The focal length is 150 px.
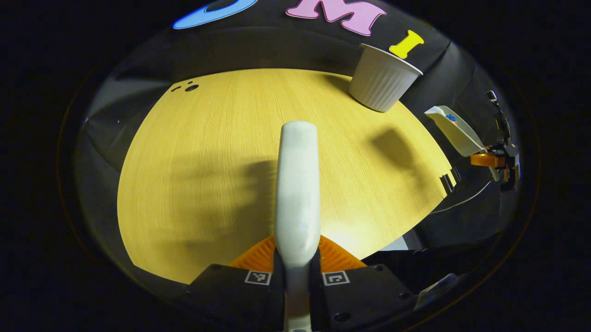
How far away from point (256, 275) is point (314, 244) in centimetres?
5.3

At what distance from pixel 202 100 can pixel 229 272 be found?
16.91 inches

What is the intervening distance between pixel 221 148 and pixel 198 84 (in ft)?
1.189

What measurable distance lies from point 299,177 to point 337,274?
0.295 feet

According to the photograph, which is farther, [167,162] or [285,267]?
[167,162]

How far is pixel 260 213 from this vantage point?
20.6 centimetres

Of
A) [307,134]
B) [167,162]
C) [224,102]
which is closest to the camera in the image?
[307,134]

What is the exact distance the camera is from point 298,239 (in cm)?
10.0

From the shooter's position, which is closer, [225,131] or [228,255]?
[228,255]

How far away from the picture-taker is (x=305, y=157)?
0.130m

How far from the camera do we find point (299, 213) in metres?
0.109

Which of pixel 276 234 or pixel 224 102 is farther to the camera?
pixel 224 102

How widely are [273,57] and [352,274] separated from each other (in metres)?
0.648

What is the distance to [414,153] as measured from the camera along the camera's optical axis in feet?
1.113

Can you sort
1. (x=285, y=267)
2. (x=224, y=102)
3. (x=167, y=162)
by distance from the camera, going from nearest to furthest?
1. (x=285, y=267)
2. (x=167, y=162)
3. (x=224, y=102)

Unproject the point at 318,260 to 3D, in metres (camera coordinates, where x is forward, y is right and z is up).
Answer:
(0.089, 0.018, -0.077)

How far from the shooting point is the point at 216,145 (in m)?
0.250

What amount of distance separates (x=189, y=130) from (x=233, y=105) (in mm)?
125

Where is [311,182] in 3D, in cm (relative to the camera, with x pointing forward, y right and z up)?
(12.2, 1.4, -1.3)

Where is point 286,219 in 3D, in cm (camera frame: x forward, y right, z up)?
(10.7, -0.6, -4.4)

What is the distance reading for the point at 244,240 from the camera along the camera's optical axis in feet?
0.597

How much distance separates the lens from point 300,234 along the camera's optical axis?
0.102m

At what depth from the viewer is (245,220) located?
0.198 metres
